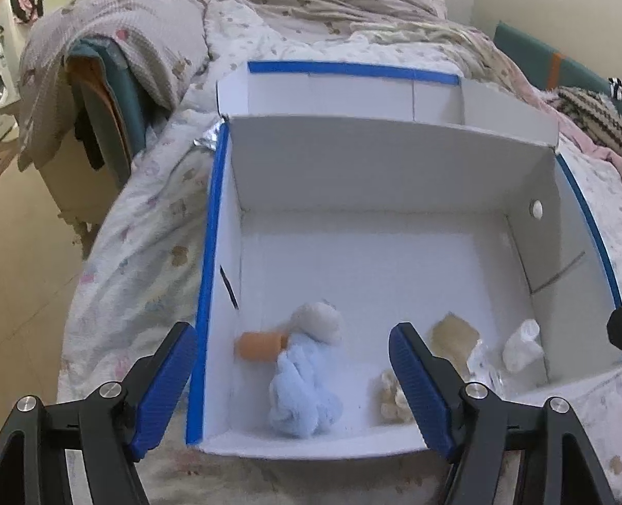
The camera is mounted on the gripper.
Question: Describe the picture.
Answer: Two black gripper tools with blue inner pads reach toward an open white box edged with blue tape, which holds a few small items including a light blue bundle and an orange-brown piece.

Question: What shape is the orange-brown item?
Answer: Roughly cylindrical

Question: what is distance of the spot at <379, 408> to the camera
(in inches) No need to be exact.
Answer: Around 9 inches.

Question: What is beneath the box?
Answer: It rests on a pale, patterned cloth that looks like bedding.

